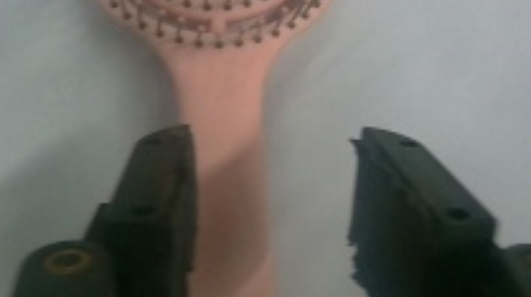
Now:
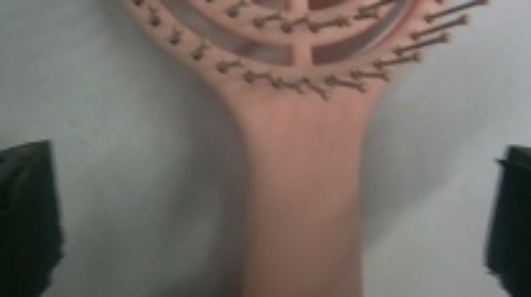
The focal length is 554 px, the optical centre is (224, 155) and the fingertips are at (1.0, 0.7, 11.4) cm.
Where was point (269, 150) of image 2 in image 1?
[191, 91]
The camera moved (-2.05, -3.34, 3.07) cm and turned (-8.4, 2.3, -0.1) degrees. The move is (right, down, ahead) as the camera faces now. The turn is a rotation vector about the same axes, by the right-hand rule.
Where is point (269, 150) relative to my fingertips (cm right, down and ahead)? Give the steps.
Match in image 1: (191, 91)
Lens distortion: small
Corrected for the turn = (191, 91) rotated by (8.4, -2.3, 0.1) degrees = (168, 6)
Parallax in y = 6 - 150 = -144 px
Pixels from centre = 6 - 155 = -149 px
Depth = (focal length * move down - pixels from centre * move ahead) / parallax = (554 * (-3.34) - (-149) * 3.07) / (-144) = (-1850.36 - (-457.43)) / (-144) = -1392.93 / (-144) = 9.7 cm
Right of the camera = (x - centre x) * depth / focal length = (269 - 224) * 9.7 / 554 = 0.8 cm
Down from the camera = (y - centre y) * depth / focal length = (150 - 155) * 9.7 / 554 = -0.1 cm
From the fingertips = (right, down, depth) - fingertips = (0.8, -0.1, 9.7) - (1.0, 0.7, 11.4) = (-0.2, -0.8, -1.7) cm
Would the fingertips close on that exact spot? maybe
